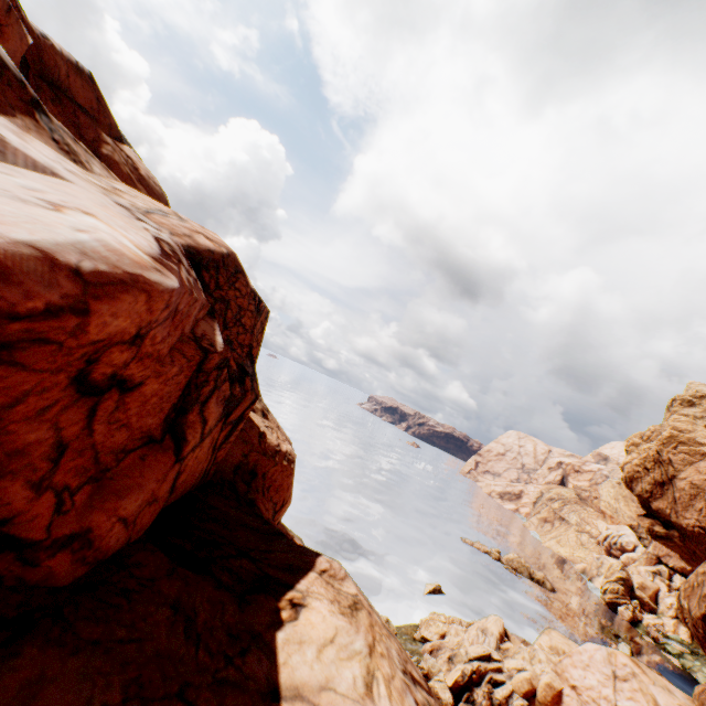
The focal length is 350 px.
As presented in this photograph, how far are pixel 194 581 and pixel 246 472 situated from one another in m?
9.29

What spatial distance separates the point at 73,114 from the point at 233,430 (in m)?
18.4

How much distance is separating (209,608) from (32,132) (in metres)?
12.6

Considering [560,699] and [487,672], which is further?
[487,672]

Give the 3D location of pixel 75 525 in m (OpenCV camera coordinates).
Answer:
(-4.85, 3.02, 6.17)

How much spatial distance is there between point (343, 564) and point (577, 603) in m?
49.9

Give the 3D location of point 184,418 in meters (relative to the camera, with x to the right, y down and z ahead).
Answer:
(-4.27, 1.67, 8.97)

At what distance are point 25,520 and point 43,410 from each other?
170cm

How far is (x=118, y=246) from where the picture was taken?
568 centimetres

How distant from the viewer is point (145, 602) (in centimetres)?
667

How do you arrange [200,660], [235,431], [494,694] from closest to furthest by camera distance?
[200,660] → [235,431] → [494,694]

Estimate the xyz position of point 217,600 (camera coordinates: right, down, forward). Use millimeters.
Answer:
(-2904, 5322, 7586)

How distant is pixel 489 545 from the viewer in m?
73.7

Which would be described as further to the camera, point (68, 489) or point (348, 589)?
point (348, 589)

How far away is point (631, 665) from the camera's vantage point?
79.3ft

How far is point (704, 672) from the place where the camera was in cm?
5509

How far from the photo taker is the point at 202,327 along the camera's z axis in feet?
31.7

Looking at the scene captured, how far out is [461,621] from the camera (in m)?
34.5

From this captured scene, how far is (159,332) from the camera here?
6.61 meters

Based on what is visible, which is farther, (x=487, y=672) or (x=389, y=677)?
(x=487, y=672)

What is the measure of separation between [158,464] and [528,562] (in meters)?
88.6

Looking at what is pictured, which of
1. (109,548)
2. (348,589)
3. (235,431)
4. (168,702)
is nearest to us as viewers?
(168,702)

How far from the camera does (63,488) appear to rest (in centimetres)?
594
